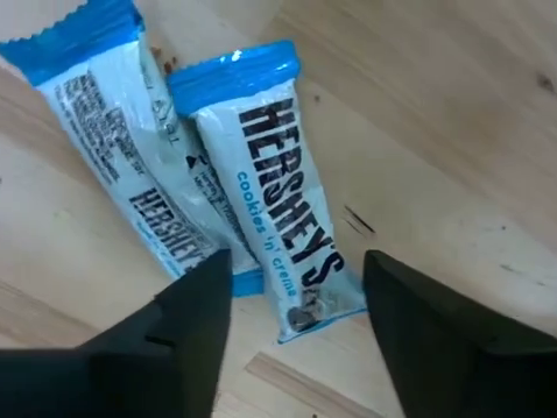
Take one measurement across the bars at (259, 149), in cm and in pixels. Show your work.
Physical size ≈ 8.1 cm
Edge pixels: (227, 53), (319, 328)
Apparent size = sqrt((319 - 227)^2 + (328 - 53)^2) = 290 px
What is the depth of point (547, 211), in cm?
11.1
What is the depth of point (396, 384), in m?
0.086
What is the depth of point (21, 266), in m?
0.132
